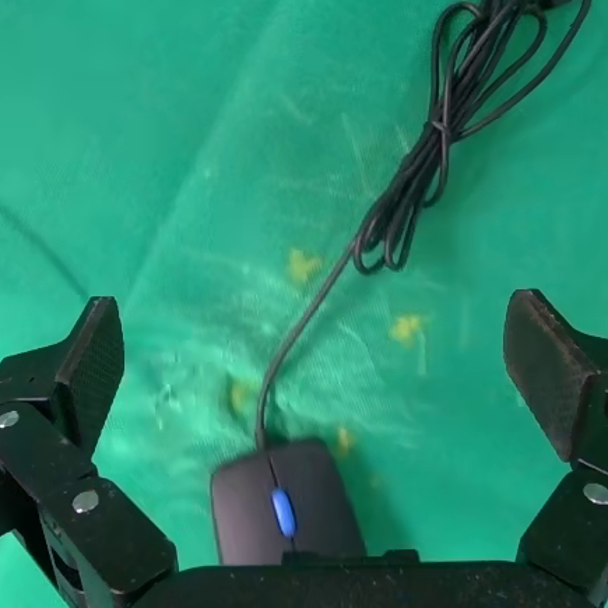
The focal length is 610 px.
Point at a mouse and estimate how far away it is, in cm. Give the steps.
Position in the image: (287, 502)
Edges: (213, 508), (347, 496)
Apparent span = √((347 − 213)² + (508 − 496)²) = 135 px
Real span ≈ 5.5 cm
Distance = focal length × real span ÷ apparent span = 610 × 5.5 ÷ 135 = 24.9 cm
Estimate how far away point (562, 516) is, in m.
0.08
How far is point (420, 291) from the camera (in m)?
0.26
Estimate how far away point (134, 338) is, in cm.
23.2
